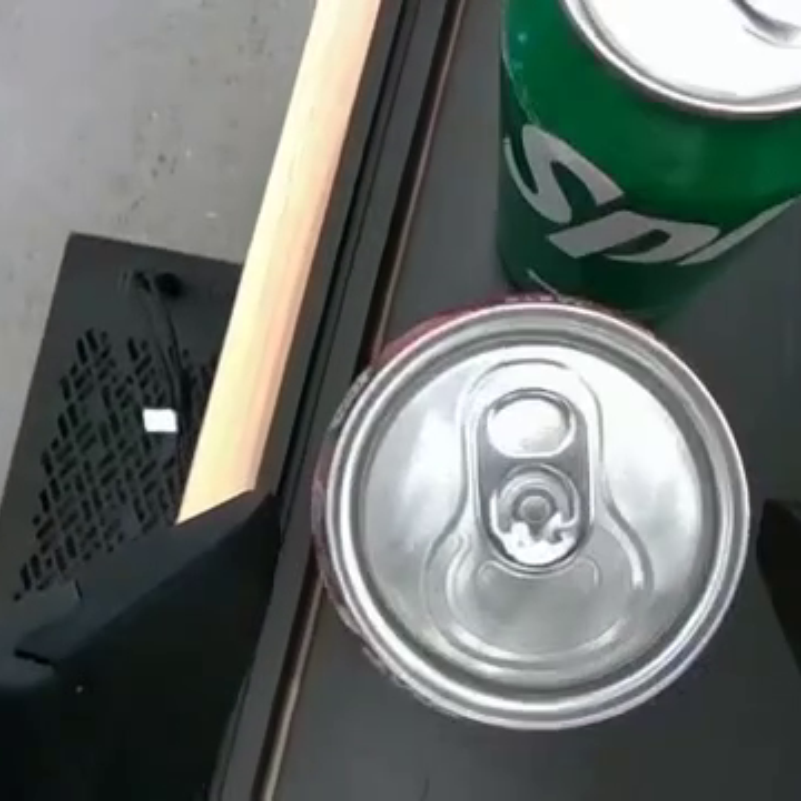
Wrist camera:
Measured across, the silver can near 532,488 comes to 50 mm.
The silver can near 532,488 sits 84 mm from the camera.
